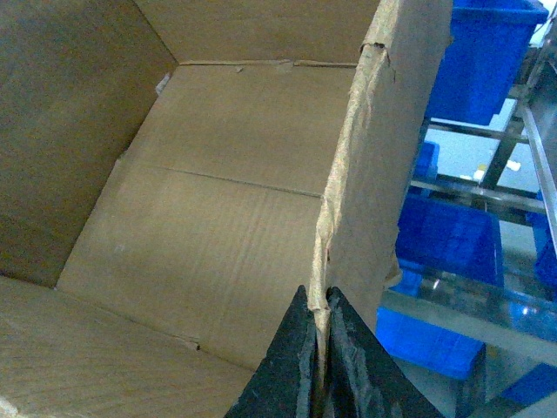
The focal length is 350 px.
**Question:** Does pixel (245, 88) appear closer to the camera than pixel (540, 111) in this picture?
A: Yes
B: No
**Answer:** A: Yes

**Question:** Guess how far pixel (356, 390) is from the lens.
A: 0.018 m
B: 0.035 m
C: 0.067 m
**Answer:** C: 0.067 m

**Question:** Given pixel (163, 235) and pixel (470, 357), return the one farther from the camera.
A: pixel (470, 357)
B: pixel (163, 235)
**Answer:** A: pixel (470, 357)

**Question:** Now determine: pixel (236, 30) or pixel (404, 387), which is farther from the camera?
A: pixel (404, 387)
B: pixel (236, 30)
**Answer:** B: pixel (236, 30)

